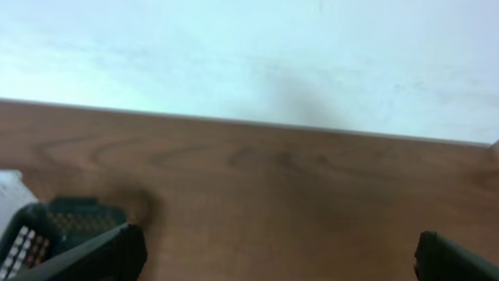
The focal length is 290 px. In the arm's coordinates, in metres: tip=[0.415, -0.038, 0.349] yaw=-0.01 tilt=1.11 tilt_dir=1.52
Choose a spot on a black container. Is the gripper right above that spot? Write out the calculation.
Black container: pixel (71, 218)
Spot straight below the gripper: below the image
Error right in the image ≈ -0.254 m
Error up in the image ≈ 0.127 m
Image right, in the arm's axes = (cos(yaw), sin(yaw)) = (cos(-0.01), sin(-0.01)) = (1.000, -0.010)
Image up, in the arm's axes = (-sin(yaw), cos(yaw)) = (0.010, 1.000)
Move = error right * image right + error up * image up = -0.254 * (1.000, -0.010) + 0.127 * (0.010, 1.000) = (-0.253, 0.130) m
Goal = tip + move = (0.415, -0.038) + (-0.253, 0.130) = (0.162, 0.092) m
Length of the move = sqrt((-0.253)^2 + 0.130^2) = 0.284 m
Lined up (within 0.02 m)? 0.284 >= 0.02, so no
